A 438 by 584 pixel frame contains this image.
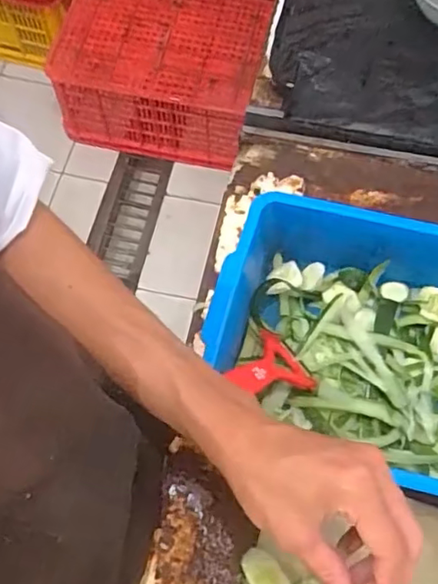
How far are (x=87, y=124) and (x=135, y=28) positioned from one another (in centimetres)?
29.5

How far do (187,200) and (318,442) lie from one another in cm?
142.2

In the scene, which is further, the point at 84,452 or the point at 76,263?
the point at 76,263

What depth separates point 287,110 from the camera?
73.1 cm

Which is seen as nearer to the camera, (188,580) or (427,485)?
(427,485)

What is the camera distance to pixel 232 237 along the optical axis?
66.4 centimetres

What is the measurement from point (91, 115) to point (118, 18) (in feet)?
0.88

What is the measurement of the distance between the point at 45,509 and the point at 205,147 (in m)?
1.50

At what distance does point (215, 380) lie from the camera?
0.38 metres

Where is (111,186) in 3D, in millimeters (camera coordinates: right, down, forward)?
(-323, -317, 1800)

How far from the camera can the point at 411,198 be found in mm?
673

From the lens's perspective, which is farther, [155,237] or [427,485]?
[155,237]

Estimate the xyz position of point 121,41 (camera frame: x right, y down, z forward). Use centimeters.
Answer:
(-26.2, -68.2, 164.0)

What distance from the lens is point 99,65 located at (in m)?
1.62

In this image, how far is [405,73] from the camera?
2.418ft

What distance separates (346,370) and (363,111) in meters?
0.34

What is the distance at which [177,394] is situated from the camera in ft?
1.23

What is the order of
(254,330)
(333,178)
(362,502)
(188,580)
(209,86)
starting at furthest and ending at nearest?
(209,86)
(333,178)
(254,330)
(188,580)
(362,502)

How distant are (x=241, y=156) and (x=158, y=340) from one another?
0.38m

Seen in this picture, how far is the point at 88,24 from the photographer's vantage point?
163.5 centimetres

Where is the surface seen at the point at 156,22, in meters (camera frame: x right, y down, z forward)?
(-0.171, -0.743, 1.661)

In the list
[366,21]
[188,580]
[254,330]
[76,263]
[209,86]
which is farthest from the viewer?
[209,86]

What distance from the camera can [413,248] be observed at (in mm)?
562
